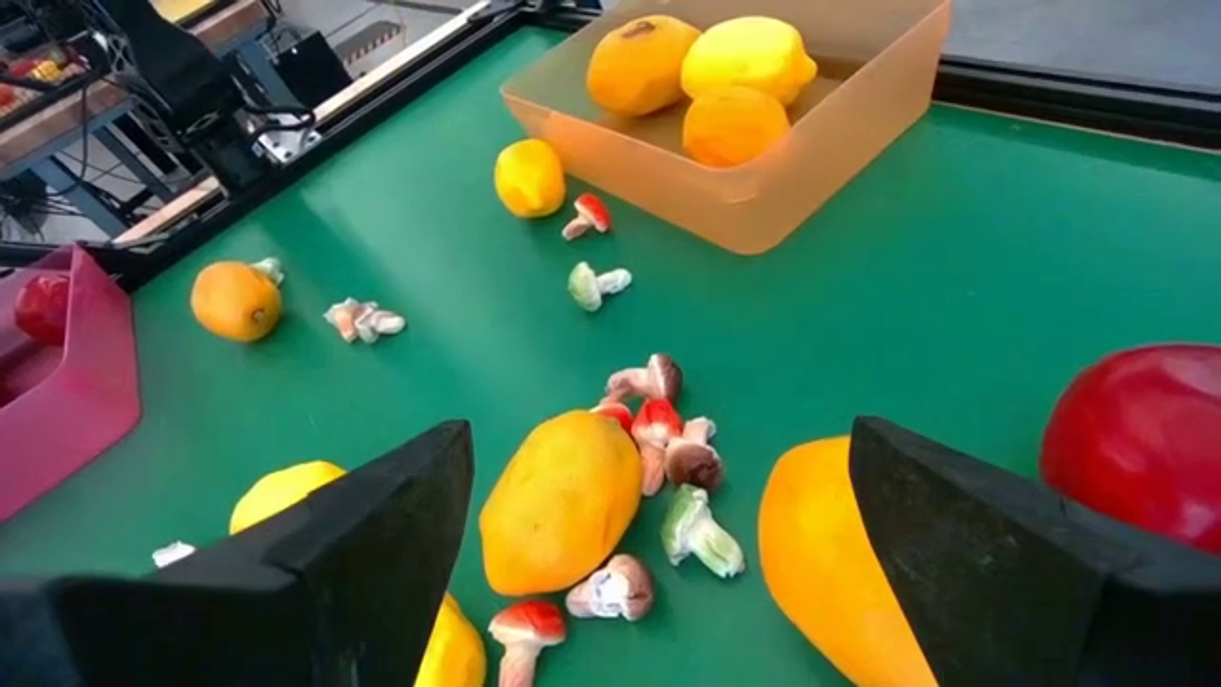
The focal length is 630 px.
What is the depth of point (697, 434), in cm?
27.8
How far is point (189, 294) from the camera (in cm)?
58.0
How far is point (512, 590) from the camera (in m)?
0.241
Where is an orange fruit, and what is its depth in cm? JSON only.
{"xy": [235, 292], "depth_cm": 45.2}
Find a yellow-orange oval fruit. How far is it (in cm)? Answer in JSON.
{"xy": [558, 514], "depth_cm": 23.3}
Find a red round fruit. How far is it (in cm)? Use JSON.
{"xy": [41, 308], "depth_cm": 54.4}
